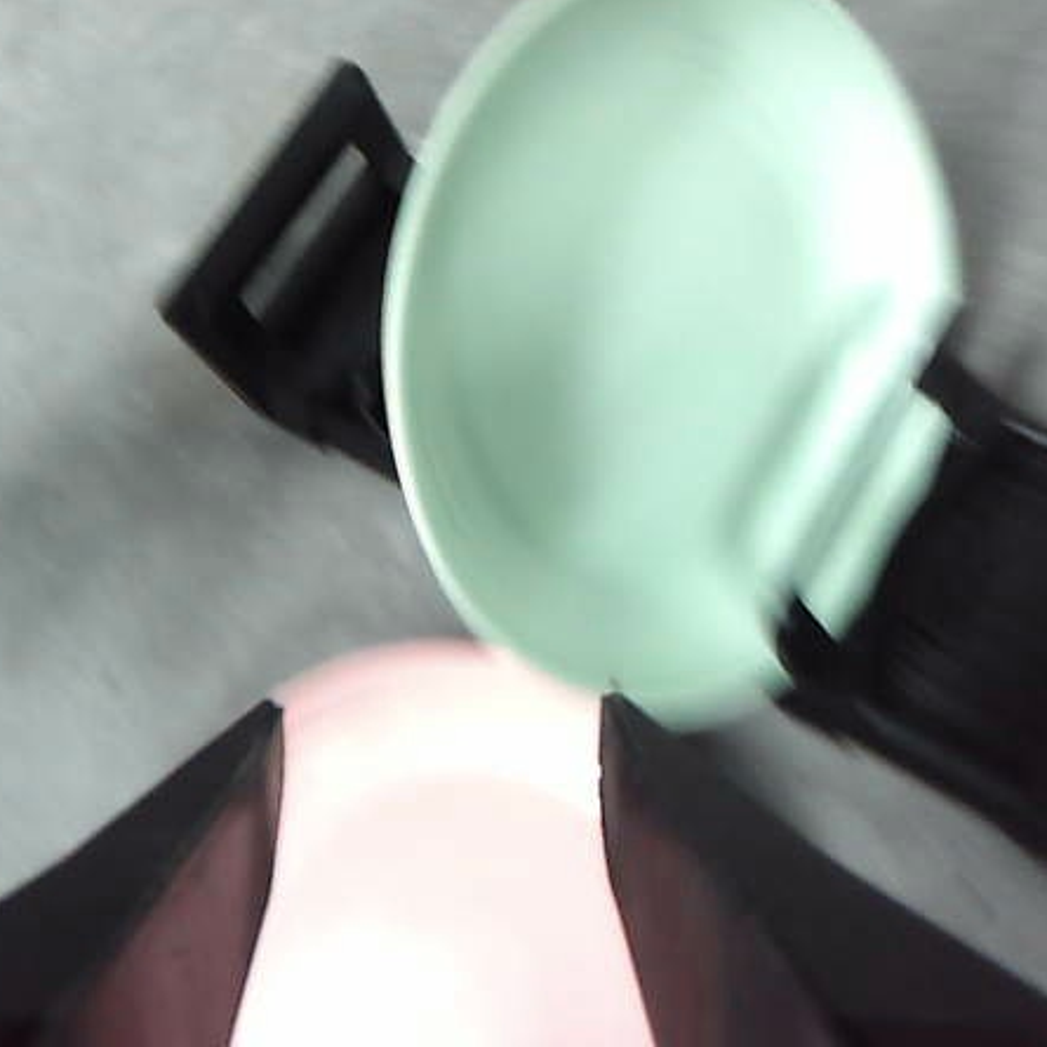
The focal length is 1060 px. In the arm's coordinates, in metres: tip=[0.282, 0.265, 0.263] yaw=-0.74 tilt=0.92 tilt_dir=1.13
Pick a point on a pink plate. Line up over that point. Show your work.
Pink plate: pixel (429, 862)
Where the gripper would land: (712, 927)
Gap right in the image ≈ -0.087 m
Gap up in the image ≈ 0.020 m
Image right, in the arm's axes = (cos(yaw), sin(yaw)) = (cos(-0.74), sin(-0.74)) = (0.738, -0.674)
Image up, in the arm's axes = (-sin(yaw), cos(yaw)) = (0.674, 0.738)
Move = gap right × image right + gap up × image up = -0.087 × (0.738, -0.674) + 0.020 × (0.674, 0.738) = (-0.051, 0.073) m
New position = tip + move = (0.282, 0.265) + (-0.051, 0.073) = (0.231, 0.338) m
Distance to move = √((-0.051)² + 0.073²) = 0.089 m
Lined up to begin with (within 0.02 m)? 0.089 ≥ 0.02, so no
